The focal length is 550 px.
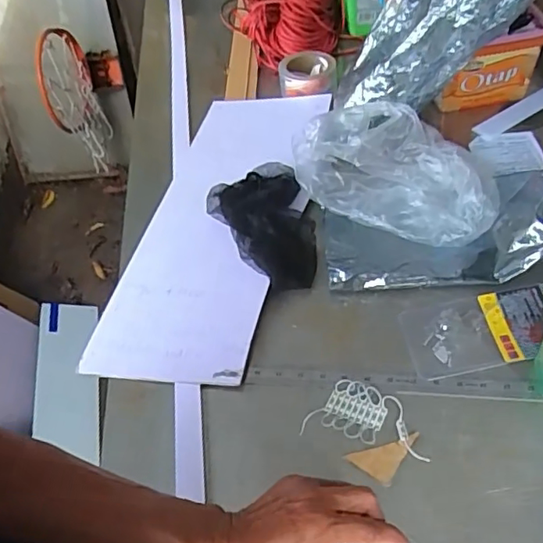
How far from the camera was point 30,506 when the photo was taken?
1.314ft

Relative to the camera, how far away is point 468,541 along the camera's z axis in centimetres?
48.0

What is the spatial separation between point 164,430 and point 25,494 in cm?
25.5

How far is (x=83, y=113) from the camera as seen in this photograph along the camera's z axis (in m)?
1.827

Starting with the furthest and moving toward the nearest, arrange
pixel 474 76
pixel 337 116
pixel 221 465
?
pixel 474 76, pixel 337 116, pixel 221 465

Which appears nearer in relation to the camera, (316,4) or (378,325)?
(378,325)

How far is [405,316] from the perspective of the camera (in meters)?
0.655

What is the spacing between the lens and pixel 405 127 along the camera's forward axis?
75.4cm

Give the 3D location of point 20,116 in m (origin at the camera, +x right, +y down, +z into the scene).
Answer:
(-0.854, -0.533, 2.036)

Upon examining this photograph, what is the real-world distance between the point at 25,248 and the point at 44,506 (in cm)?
169.5

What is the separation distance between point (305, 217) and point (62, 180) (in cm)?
161.4

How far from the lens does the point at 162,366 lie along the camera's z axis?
0.653m

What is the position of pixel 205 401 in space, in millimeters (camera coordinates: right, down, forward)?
(-71, 145, 624)

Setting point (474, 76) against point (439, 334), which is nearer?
point (439, 334)

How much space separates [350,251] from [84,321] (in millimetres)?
1143

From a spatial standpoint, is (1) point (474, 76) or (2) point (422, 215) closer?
(2) point (422, 215)

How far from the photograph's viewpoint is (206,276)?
0.728 metres

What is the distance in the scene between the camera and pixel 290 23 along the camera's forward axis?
3.516 feet

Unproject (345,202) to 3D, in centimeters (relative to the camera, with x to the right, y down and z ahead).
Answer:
(10.0, -9.1, 72.8)

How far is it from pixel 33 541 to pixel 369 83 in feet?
2.288

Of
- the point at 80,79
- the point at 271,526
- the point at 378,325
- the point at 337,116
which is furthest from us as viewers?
the point at 80,79

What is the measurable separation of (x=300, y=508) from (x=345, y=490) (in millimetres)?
45

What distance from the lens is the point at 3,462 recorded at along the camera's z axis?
1.313 ft
